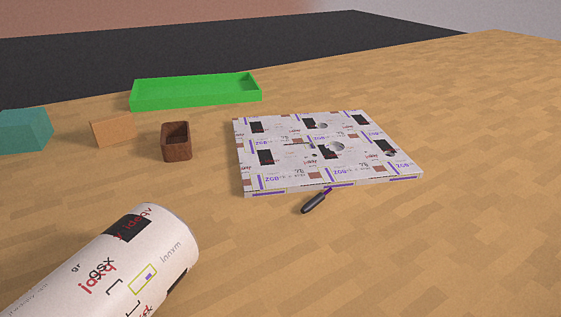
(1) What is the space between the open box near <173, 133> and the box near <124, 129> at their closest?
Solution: 4.1 cm
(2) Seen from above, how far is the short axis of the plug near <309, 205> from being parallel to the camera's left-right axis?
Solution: 41°
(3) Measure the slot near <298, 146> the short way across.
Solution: 1.7 cm
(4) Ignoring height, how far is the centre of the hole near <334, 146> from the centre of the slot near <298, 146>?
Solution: 4.9 cm
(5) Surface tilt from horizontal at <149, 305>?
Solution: 89°
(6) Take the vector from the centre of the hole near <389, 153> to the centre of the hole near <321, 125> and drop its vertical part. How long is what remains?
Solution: 11.1 cm
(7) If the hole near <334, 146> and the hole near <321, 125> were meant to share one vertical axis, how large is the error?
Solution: 6.1 cm
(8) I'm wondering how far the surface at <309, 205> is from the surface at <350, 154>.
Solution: 11.6 cm
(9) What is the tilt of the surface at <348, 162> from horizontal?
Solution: 0°
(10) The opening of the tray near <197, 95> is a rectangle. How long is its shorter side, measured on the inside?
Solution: 9.9 cm
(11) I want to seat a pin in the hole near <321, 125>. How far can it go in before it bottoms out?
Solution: 0.7 cm
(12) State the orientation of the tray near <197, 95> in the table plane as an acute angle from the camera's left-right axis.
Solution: 16°
